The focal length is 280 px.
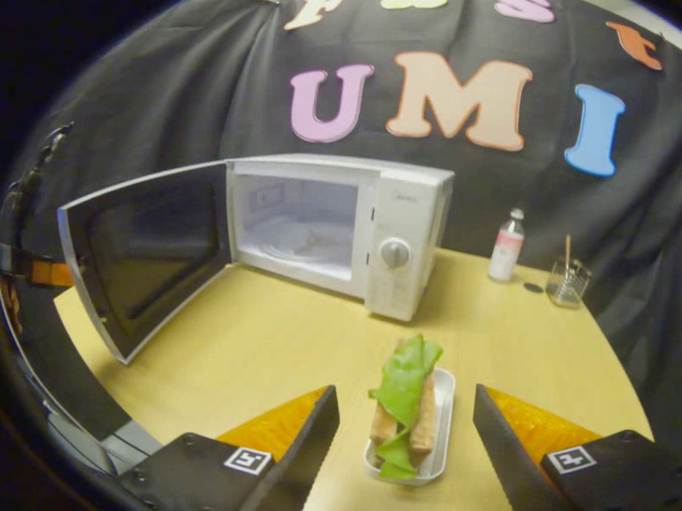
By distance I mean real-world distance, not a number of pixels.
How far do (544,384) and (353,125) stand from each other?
86.2 cm

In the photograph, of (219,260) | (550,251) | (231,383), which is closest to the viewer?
(231,383)

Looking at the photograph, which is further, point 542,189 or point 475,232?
point 475,232

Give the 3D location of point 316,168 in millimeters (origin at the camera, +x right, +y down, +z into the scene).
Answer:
(-47, -160, 431)

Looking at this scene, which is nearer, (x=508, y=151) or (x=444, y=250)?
(x=508, y=151)

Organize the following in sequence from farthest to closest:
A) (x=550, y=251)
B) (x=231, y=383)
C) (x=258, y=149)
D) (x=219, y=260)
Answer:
(x=258, y=149) > (x=550, y=251) > (x=219, y=260) > (x=231, y=383)

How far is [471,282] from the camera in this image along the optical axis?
0.597 m

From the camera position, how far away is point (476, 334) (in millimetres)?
415

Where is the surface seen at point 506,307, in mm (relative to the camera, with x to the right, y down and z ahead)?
(346, 122, 496)

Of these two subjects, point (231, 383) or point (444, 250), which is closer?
point (231, 383)

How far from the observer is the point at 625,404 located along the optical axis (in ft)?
0.611

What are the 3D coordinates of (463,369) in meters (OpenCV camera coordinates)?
(0.172, 0.190, 0.338)

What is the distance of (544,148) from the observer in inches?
21.07

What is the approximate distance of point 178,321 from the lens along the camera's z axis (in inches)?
16.69

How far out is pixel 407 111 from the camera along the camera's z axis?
26.44 inches

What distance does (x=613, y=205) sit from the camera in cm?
47.5

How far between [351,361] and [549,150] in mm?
748

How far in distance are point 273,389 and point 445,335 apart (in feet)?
0.954

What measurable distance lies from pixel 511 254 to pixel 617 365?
0.396 meters

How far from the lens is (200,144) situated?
32.76 inches

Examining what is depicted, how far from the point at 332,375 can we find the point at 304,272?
250 mm

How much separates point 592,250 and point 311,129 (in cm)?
97.5

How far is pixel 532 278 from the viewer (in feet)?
2.064
